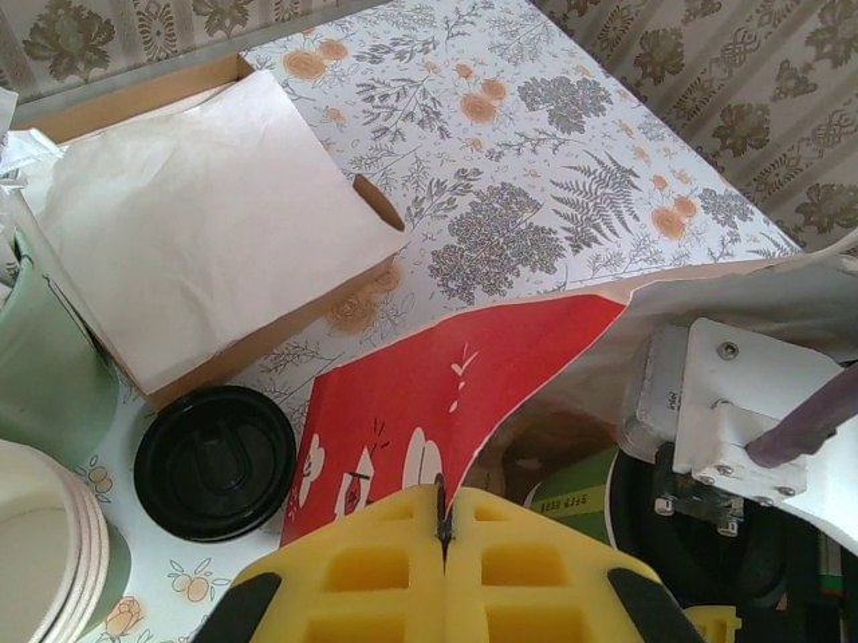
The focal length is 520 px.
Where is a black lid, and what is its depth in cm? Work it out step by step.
Position in the image: (216, 454)
Edges: (215, 387), (215, 540)
Apparent span = 540 - 387 = 153 px
Real span ~ 9.0 cm
Distance from the camera = focal length * real span / apparent span = 520 * 9.0 / 153 = 30.6 cm
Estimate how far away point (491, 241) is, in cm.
48.1
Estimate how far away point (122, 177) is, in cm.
35.8
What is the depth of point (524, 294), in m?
0.468
